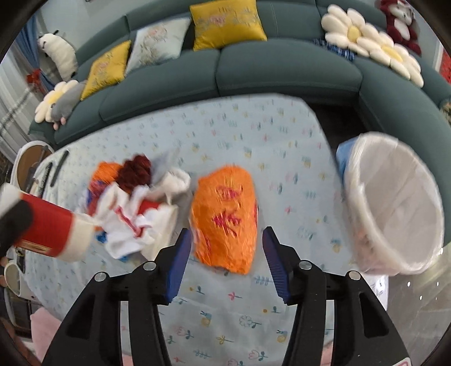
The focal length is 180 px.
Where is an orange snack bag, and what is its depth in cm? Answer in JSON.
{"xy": [223, 220], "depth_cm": 19.4}
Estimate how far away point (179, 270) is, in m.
0.09
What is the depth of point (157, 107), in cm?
72.8
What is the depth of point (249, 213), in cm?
20.1
